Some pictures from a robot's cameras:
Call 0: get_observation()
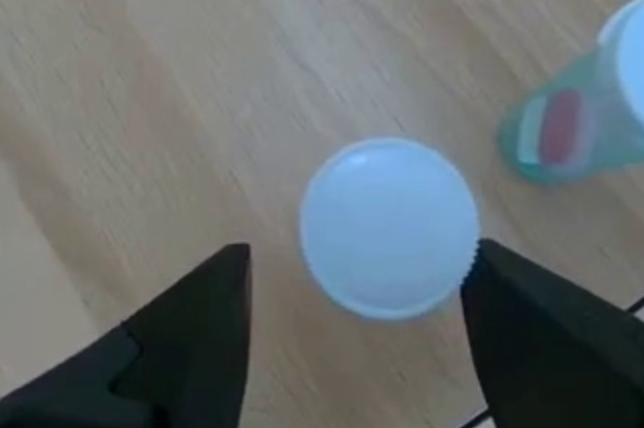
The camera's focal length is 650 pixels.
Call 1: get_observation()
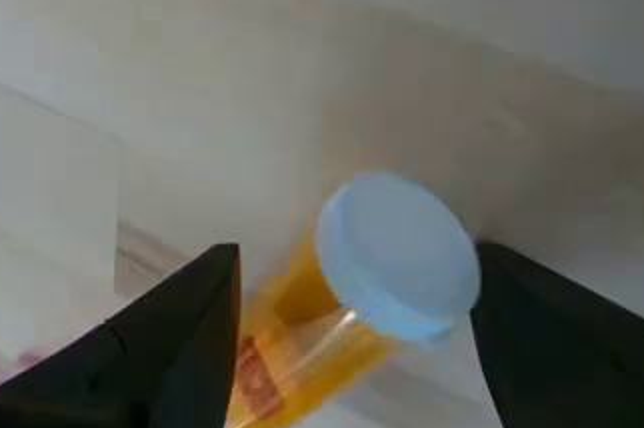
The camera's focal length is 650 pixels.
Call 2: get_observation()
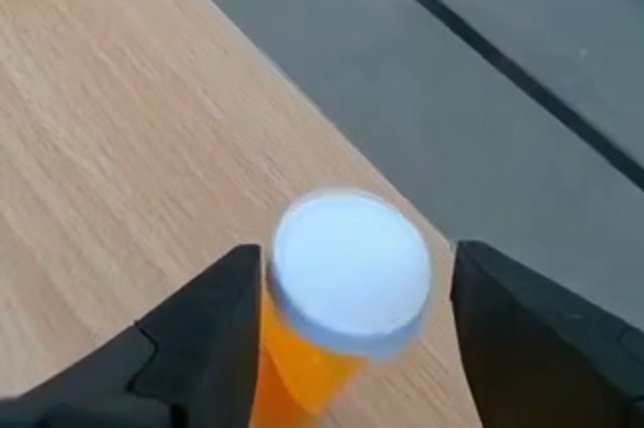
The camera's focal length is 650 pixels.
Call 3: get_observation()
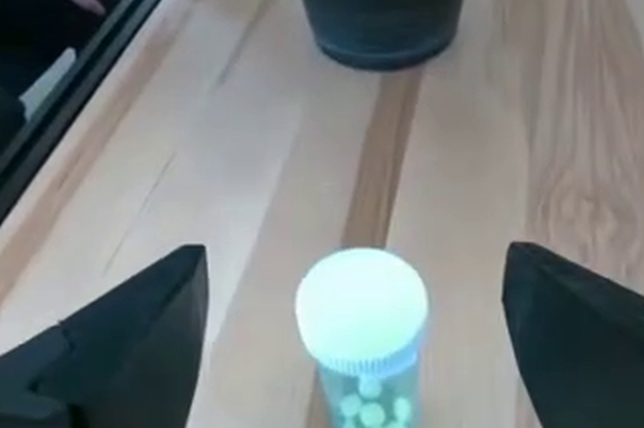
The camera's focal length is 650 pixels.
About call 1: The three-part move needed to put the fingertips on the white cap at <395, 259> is 4mm right, 9mm up and 11mm back.
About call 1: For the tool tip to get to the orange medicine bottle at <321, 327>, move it 7mm left, 11mm down and 0mm forward.
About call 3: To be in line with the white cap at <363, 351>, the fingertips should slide 2mm right.
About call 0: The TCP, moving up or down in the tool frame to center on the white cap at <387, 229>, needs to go 16mm up.
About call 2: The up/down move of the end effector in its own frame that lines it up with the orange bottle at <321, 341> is 4mm down.
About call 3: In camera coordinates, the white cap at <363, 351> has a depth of 124mm.
